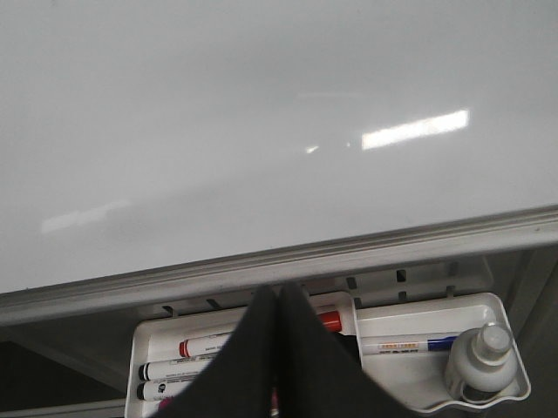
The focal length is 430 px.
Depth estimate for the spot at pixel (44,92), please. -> Maybe 23.2 cm.
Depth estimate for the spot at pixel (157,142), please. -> Maybe 23.0 cm.
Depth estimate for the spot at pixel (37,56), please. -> Maybe 22.8 cm.
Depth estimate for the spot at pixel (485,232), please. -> Maybe 21.5 cm.
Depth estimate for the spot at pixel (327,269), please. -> Maybe 22.8 cm.
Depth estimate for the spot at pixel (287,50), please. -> Maybe 21.2 cm.
